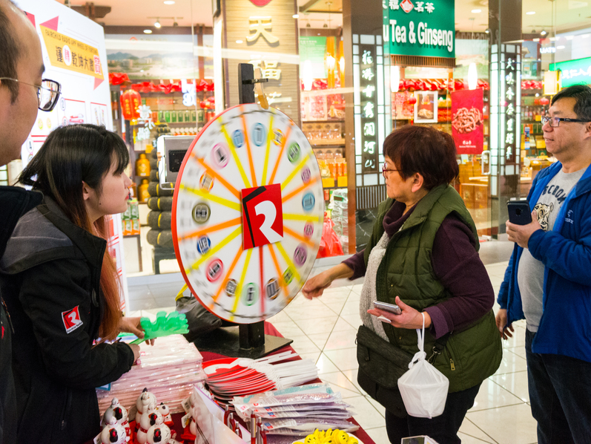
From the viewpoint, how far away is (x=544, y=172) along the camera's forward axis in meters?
2.13

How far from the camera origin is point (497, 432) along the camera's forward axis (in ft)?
8.37

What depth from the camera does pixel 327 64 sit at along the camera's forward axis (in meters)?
6.35

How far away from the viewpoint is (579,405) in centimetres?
178

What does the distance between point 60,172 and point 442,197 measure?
1115 mm

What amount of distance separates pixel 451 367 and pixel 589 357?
0.59 metres

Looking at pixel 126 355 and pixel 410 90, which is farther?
pixel 410 90

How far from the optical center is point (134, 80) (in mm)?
6572

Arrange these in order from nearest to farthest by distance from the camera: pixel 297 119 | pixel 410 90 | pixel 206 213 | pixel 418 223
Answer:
1. pixel 206 213
2. pixel 418 223
3. pixel 297 119
4. pixel 410 90

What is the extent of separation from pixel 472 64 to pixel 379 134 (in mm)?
2286

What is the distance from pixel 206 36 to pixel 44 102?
5919 millimetres

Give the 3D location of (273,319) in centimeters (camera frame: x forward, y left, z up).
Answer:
(450, 20, -89)

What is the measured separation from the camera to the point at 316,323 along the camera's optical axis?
14.1 ft

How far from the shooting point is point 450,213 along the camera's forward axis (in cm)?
156

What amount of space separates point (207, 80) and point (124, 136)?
51.0 inches

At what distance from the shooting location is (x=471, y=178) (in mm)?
7830

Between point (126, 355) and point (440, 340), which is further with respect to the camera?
point (440, 340)

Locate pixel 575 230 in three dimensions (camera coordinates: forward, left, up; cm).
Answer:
(179, -102, -3)

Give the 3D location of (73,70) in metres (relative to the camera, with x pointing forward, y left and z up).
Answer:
(3.08, 1.39, 0.95)

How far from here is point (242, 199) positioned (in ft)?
4.07

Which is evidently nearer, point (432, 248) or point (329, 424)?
point (329, 424)

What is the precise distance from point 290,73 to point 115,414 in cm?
492

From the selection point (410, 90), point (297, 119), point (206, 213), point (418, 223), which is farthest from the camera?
point (410, 90)
